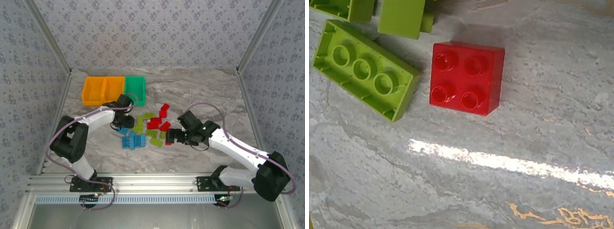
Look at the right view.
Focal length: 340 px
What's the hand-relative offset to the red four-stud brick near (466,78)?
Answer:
Left 6 millimetres, up 5 millimetres, forward 84 millimetres
